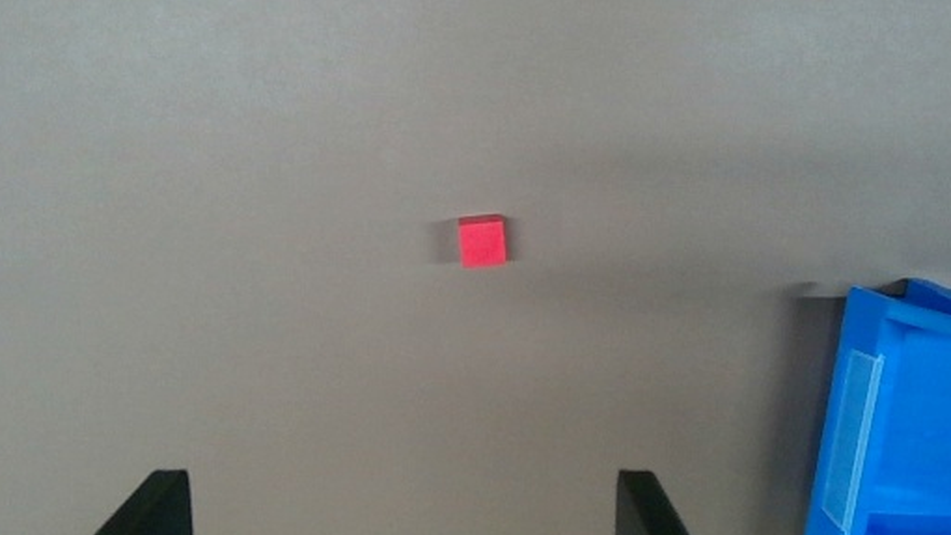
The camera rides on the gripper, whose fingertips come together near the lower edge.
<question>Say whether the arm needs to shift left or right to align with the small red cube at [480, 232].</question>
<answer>Right</answer>
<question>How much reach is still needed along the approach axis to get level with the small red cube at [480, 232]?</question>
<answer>415 millimetres</answer>
